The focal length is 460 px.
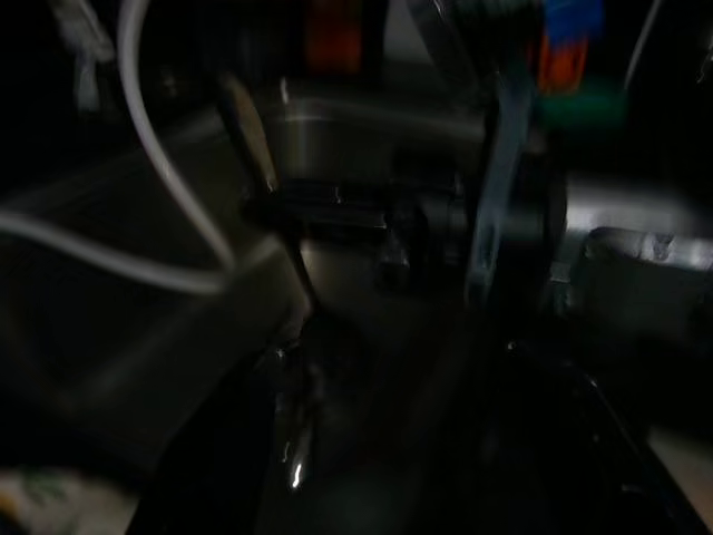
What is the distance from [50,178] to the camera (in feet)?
1.14

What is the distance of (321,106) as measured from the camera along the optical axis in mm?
572

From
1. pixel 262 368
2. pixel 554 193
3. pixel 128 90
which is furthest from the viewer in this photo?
pixel 128 90

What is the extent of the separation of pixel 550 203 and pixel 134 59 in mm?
312

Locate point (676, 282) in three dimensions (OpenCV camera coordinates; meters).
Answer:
(0.092, 0.005, 0.130)

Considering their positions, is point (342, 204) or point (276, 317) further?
point (276, 317)

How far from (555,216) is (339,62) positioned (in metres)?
0.56

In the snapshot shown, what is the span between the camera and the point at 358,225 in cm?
15.5

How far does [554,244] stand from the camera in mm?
145

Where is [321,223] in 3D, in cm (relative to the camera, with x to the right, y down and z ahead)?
(-1.4, -1.6, 16.7)

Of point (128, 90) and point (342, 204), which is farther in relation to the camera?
point (128, 90)

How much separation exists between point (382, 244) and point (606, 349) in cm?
8.8

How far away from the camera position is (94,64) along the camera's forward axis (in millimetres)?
388

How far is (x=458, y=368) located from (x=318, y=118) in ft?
1.53

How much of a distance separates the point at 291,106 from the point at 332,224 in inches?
17.58

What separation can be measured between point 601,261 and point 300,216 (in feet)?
0.33

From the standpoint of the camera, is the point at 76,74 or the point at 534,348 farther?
the point at 76,74

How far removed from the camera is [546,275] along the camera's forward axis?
0.494ft

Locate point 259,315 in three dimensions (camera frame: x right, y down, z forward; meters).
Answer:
(-0.112, 0.056, 0.505)

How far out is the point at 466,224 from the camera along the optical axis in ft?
0.44

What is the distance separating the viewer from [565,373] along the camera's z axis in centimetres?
8.3

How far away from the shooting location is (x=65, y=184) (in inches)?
13.84

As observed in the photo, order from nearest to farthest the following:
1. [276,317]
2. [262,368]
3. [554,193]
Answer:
[262,368] < [554,193] < [276,317]
